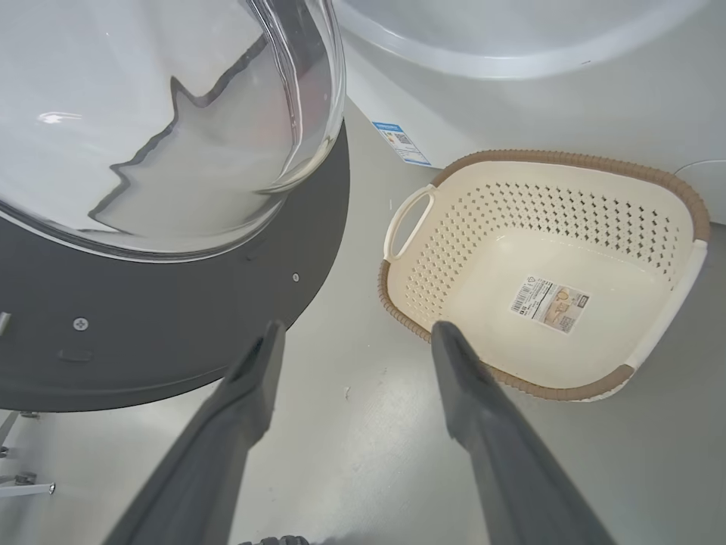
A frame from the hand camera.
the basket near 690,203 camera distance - 30.8 cm.
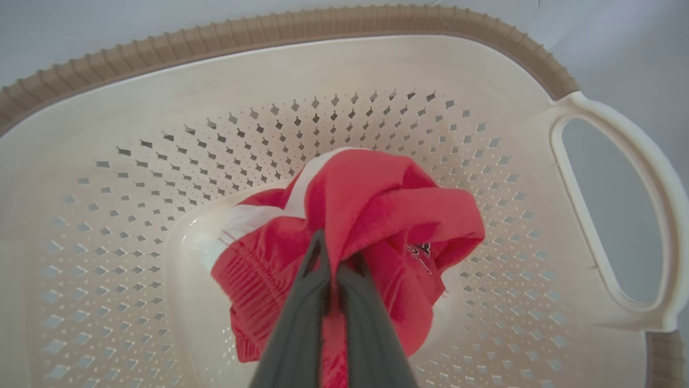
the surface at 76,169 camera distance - 14.4 cm.
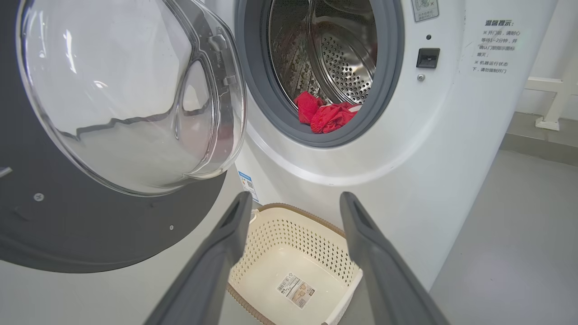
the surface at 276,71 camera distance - 51.1 cm.
